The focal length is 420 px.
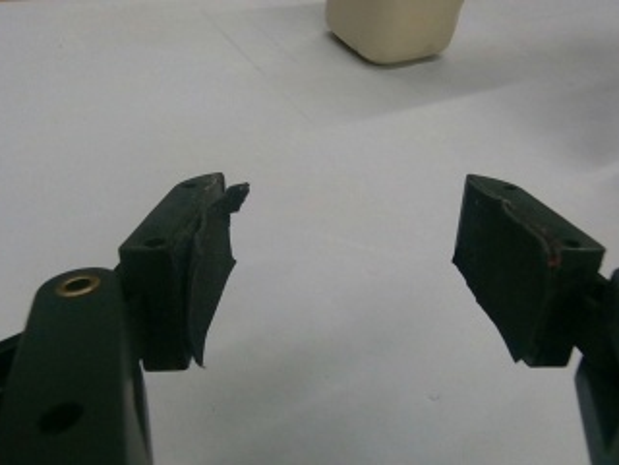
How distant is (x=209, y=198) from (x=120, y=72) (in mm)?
218

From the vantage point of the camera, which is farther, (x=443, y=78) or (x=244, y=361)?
(x=443, y=78)

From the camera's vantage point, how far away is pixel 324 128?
24.7 cm

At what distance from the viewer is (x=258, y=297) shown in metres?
0.166

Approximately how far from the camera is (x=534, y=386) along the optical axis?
0.150m

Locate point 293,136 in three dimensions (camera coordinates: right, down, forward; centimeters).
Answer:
(-0.9, -5.4, 23.9)

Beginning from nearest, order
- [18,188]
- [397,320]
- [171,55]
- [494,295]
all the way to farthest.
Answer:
1. [494,295]
2. [397,320]
3. [18,188]
4. [171,55]

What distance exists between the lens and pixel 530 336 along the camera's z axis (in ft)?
0.270

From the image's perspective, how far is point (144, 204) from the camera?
0.636 ft

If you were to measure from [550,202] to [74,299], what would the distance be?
227 millimetres

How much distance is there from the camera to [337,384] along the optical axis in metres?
0.145

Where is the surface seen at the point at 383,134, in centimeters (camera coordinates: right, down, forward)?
(4.4, -5.8, 24.9)

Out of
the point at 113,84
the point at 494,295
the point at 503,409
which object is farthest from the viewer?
the point at 113,84

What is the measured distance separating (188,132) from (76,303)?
0.178 m

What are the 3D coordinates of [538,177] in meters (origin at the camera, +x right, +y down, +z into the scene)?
(0.131, -0.032, 0.235)

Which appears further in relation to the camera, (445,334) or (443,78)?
(443,78)

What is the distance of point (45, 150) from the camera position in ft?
0.700

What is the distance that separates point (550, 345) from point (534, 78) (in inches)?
12.01

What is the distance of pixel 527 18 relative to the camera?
0.407 metres

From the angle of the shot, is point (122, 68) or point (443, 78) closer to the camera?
point (122, 68)

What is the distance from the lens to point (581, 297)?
0.077 m

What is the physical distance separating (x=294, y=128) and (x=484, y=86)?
156mm

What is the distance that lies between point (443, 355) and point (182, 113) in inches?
7.53
